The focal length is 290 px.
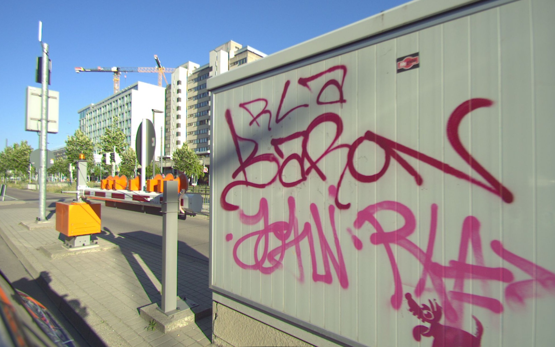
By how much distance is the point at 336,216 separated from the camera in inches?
371

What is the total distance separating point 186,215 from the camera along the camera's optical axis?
1084 cm

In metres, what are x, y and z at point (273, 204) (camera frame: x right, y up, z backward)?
(0.01, -0.96, -8.80)

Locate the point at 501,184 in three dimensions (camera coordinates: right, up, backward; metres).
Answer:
(0.87, -0.05, -1.09)

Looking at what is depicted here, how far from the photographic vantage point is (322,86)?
1.54 metres

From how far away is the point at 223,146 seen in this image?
1960 millimetres

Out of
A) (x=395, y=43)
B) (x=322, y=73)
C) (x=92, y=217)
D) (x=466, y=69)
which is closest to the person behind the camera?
(x=466, y=69)

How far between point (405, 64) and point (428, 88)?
0.54 ft

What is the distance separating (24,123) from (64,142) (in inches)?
974

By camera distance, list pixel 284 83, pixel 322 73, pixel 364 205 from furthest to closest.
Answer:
pixel 364 205 → pixel 284 83 → pixel 322 73

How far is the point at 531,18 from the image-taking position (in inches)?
41.9

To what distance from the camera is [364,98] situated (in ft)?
4.36

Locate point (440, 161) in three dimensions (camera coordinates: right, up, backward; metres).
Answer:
(0.69, 0.04, -1.19)

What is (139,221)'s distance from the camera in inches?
387

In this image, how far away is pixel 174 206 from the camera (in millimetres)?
12641

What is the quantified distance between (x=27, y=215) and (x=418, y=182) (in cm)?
1363

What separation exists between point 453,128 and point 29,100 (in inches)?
416

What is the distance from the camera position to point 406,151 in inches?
49.4

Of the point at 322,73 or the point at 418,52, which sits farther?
the point at 322,73

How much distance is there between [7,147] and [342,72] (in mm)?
71528

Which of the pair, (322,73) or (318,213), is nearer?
(322,73)

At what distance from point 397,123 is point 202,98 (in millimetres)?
1426
